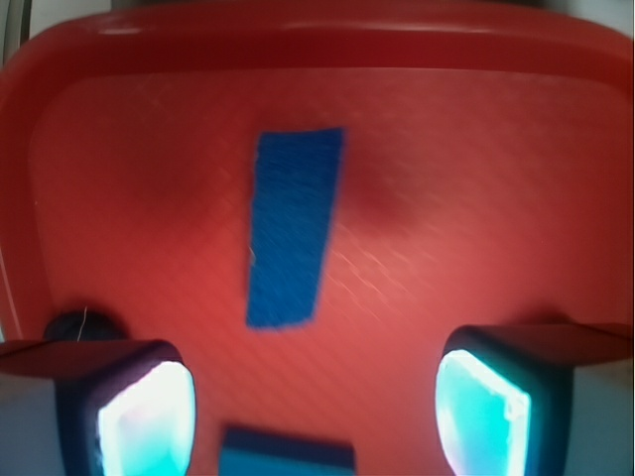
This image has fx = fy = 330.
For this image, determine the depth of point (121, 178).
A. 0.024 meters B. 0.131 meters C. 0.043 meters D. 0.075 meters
B

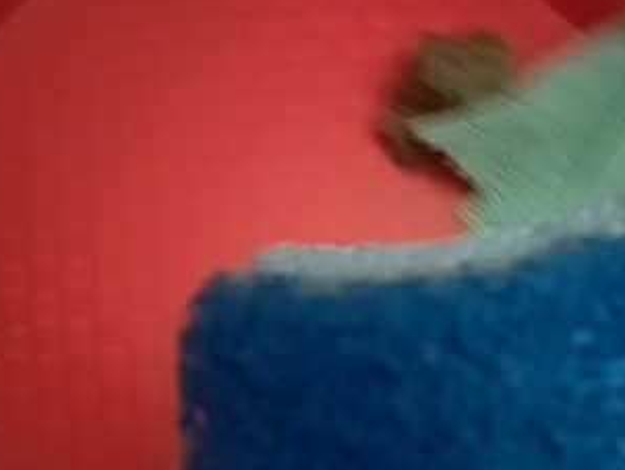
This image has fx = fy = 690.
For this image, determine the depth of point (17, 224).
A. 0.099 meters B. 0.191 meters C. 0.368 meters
B

